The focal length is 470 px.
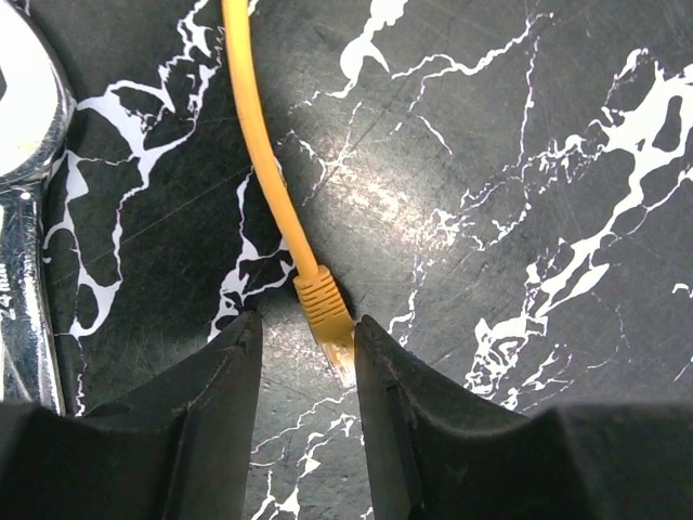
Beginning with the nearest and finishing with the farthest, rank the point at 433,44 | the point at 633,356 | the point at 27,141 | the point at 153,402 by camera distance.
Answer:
1. the point at 153,402
2. the point at 27,141
3. the point at 433,44
4. the point at 633,356

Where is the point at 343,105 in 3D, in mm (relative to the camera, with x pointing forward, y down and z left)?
(131, -43, 1)

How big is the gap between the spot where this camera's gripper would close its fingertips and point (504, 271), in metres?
0.069

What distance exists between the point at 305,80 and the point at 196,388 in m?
0.085

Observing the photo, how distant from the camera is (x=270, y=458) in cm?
17.0

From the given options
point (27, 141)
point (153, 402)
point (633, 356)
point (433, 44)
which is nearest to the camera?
point (153, 402)

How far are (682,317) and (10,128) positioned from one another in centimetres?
23.3

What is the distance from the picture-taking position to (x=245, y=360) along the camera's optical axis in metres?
0.110

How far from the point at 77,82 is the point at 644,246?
0.187 m

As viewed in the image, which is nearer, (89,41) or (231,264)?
(89,41)

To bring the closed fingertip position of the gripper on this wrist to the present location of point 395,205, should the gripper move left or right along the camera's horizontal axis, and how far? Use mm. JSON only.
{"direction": "right", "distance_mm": 28}

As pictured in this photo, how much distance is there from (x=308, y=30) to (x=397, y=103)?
3.1 cm

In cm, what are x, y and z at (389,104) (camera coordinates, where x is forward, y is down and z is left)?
(13.4, -4.4, -1.2)

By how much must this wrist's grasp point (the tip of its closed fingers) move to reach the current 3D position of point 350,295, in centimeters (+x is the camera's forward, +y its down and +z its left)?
(0.4, -0.8, -1.4)

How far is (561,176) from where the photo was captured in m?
0.154

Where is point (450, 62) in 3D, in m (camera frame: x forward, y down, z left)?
(0.133, -0.055, -0.029)

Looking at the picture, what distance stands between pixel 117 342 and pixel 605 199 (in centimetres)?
16.5

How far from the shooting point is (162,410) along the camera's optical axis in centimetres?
7.1

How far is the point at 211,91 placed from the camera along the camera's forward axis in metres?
0.121

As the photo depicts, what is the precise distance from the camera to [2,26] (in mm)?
101

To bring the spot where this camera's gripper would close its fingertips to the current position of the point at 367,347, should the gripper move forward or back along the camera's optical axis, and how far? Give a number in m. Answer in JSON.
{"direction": "back", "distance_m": 0.034}

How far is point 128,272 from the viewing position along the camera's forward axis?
0.437 feet

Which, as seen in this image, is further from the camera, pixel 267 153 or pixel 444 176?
pixel 444 176

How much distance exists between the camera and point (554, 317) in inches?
6.87

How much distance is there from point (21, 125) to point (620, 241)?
0.187m

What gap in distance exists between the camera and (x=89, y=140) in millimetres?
119

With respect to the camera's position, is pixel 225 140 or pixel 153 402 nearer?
pixel 153 402
